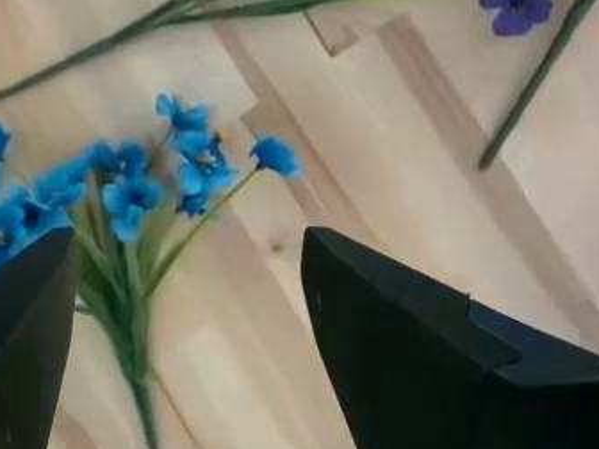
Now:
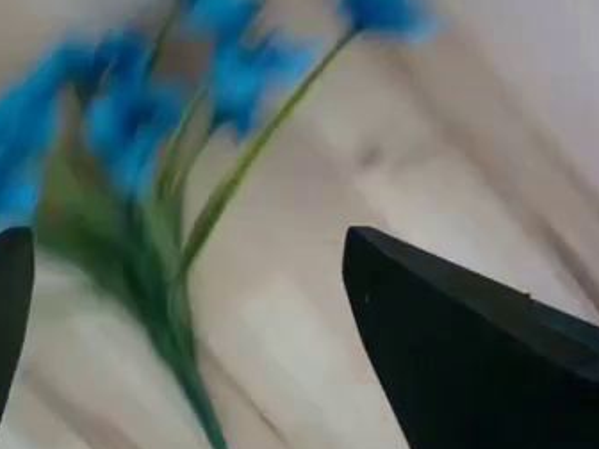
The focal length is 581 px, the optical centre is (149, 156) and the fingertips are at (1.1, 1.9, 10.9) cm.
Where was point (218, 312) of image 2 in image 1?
[166, 343]
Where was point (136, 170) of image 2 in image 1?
[128, 230]
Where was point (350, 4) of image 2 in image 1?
[256, 152]
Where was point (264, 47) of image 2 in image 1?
[210, 168]
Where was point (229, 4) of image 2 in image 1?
[200, 138]
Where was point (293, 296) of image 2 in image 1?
[218, 338]
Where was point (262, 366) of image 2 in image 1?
[192, 388]
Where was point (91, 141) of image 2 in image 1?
[103, 206]
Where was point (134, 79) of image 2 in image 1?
[136, 173]
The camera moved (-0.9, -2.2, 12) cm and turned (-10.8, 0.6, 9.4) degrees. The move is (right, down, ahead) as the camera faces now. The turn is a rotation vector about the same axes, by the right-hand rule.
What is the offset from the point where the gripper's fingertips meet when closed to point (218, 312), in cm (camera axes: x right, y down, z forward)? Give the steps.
Match in image 1: (166, 343)
Lens distortion: small
With the camera's turn undone = (166, 343) rotated by (10.8, -0.6, -9.4) degrees = (180, 224)
Parallax in y = 224 - 312 = -88 px
Pixels from centre = 224 - 156 = 68 px
Depth = (focal length * move down - pixels from centre * move ahead) / parallax = (581 * (-2.2) - 68 * 12) / (-88) = (-1278.2 - 816) / (-88) = -2094.2 / (-88) = 23.8 cm
Right of the camera = (x - centre x) * depth / focal length = (218 - 149) * 23.8 / 581 = 2.8 cm
Down from the camera = (y - centre y) * depth / focal length = (312 - 156) * 23.8 / 581 = 6.4 cm
From the fingertips = (right, down, depth) - fingertips = (2.8, 6.4, 23.8) - (1.1, 1.9, 10.9) = (1.7, 4.5, 12.9) cm
Would closing now pinch that exact spot? no
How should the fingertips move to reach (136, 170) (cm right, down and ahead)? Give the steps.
Match in image 1: (128, 230)
Lens distortion: small
With the camera's turn undone = (128, 230) rotated by (10.8, -0.6, -9.4) degrees = (125, 123)
Parallax in y = 123 - 170 = -47 px
Pixels from centre = 123 - 156 = -33 px
Depth = (focal length * move down - pixels from centre * move ahead) / parallax = (581 * (-2.2) - (-33) * 12) / (-47) = (-1278.2 - (-396)) / (-47) = -882.2 / (-47) = 18.8 cm
Right of the camera = (x - centre x) * depth / focal length = (136 - 149) * 18.8 / 581 = -0.4 cm
Down from the camera = (y - centre y) * depth / focal length = (170 - 156) * 18.8 / 581 = 0.5 cm
From the fingertips = (right, down, depth) - fingertips = (-0.4, 0.5, 18.8) - (1.1, 1.9, 10.9) = (-1.5, -1.4, 7.9) cm
Would closing now pinch that exact spot? no
